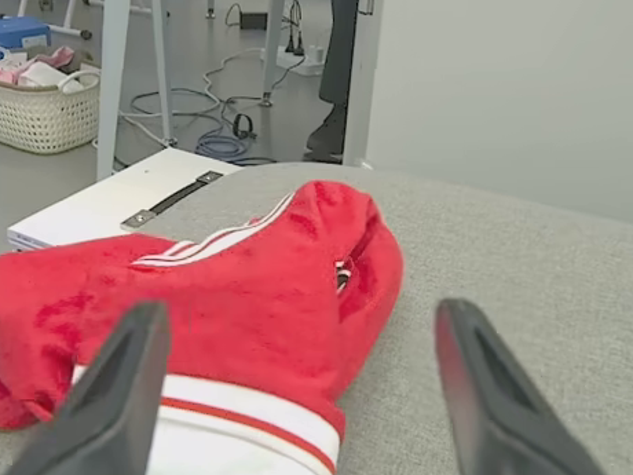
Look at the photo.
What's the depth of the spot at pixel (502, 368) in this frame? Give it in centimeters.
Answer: 9.0
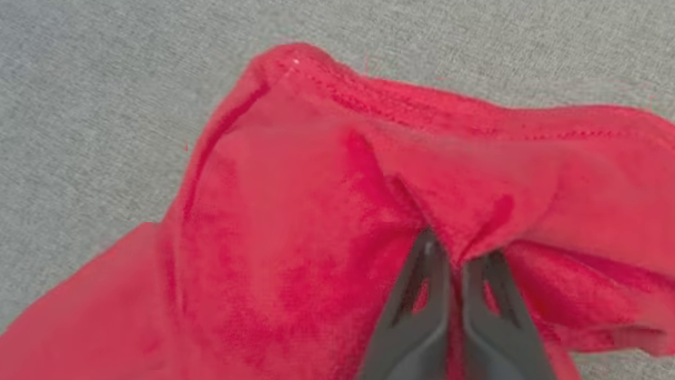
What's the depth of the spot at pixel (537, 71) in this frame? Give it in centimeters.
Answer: 21.2
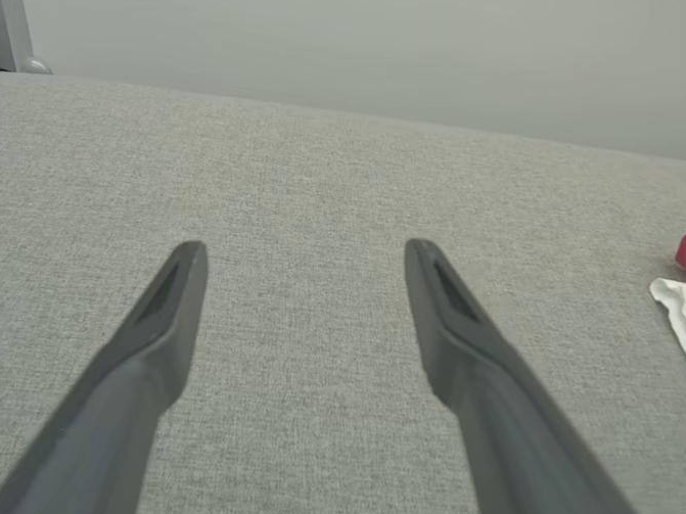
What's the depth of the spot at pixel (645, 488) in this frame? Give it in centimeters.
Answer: 20.7
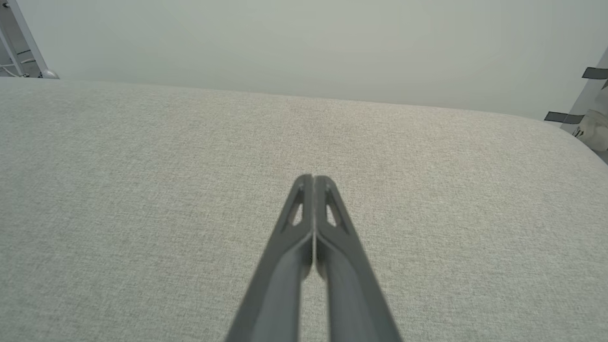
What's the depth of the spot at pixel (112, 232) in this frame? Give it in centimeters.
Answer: 25.5
